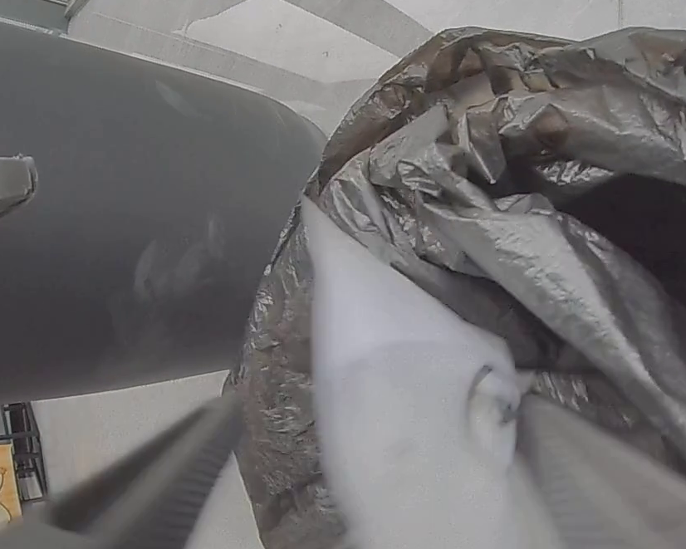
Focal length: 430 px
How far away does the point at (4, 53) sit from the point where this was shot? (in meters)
roughly 0.218 meters
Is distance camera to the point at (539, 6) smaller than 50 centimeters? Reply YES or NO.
YES
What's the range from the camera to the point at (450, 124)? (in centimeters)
roughly 11.3 centimeters
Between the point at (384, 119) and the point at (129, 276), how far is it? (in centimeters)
roughly 22.5 centimeters
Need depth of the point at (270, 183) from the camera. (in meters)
roughly 0.366 meters
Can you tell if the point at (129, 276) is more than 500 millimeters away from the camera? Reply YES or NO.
NO
